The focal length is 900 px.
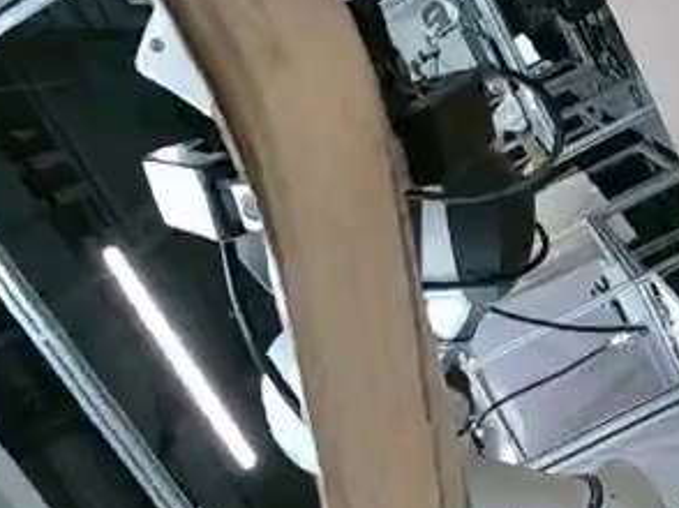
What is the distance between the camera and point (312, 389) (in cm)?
10.2

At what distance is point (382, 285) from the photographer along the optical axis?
101mm

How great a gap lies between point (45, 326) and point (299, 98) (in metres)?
1.67

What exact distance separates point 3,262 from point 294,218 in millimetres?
1671

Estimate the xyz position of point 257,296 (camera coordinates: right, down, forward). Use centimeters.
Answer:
(-4.4, 2.4, 51.0)

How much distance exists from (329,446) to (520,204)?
302 mm

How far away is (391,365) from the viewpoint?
3.96 inches

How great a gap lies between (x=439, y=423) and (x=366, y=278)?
0.063 ft

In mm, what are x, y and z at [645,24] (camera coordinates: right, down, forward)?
(426, -322, 1222)

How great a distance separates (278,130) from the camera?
101mm

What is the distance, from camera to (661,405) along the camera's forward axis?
5.828 ft

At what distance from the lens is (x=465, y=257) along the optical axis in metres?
0.40

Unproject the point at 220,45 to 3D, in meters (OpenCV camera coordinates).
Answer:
(-0.012, -0.022, 0.102)

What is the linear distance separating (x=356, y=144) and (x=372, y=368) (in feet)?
0.08

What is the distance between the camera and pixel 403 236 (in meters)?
0.10

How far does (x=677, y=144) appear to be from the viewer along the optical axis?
1.40 meters

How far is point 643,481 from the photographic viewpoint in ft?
3.28

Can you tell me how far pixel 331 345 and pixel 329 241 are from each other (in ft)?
0.04
